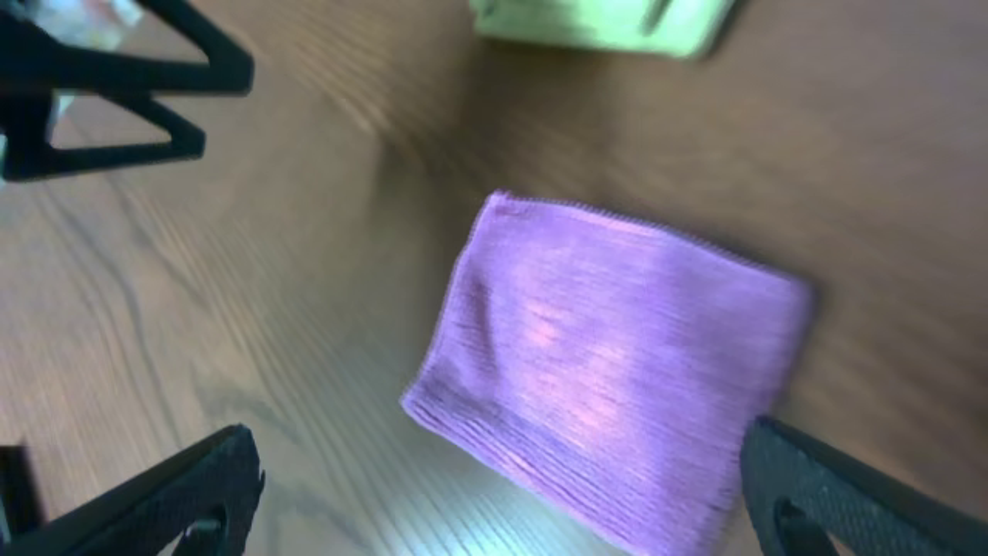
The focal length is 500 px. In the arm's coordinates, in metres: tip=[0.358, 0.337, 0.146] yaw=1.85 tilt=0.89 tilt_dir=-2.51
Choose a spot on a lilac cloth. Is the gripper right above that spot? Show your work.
Lilac cloth: at (615, 340)
Going straight down, the gripper lands at: (610, 470)
Error right in the image ≈ 0.007 m
Error up in the image ≈ 0.050 m
Image right, in the arm's axes = (cos(yaw), sin(yaw)) = (cos(1.85), sin(1.85)) = (-0.276, 0.961)
Image up, in the arm's axes = (-sin(yaw), cos(yaw)) = (-0.961, -0.276)
Move = error right * image right + error up * image up = 0.007 * (-0.276, 0.961) + 0.050 * (-0.961, -0.276) = (-0.050, -0.007) m
New position = tip + move = (0.358, 0.337) + (-0.050, -0.007) = (0.308, 0.330) m
Length of the move = sqrt((-0.050)^2 + (-0.007)^2) = 0.050 m
Lined up (within 0.02 m)? 0.050 >= 0.02, so no
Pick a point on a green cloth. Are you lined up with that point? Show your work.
Green cloth: at (670, 28)
Going straight down, the gripper lands at: (610, 470)
Error right in the image ≈ 0.051 m
Error up in the image ≈ 0.224 m
Image right, in the arm's axes = (cos(yaw), sin(yaw)) = (cos(1.85), sin(1.85)) = (-0.276, 0.961)
Image up, in the arm's axes = (-sin(yaw), cos(yaw)) = (-0.961, -0.276)
Move = error right * image right + error up * image up = 0.051 * (-0.276, 0.961) + 0.224 * (-0.961, -0.276) = (-0.229, -0.013) m
New position = tip + move = (0.358, 0.337) + (-0.229, -0.013) = (0.129, 0.324) m
Length of the move = sqrt((-0.229)^2 + (-0.013)^2) = 0.229 m
Lined up (within 0.02 m)? 0.229 >= 0.02, so no
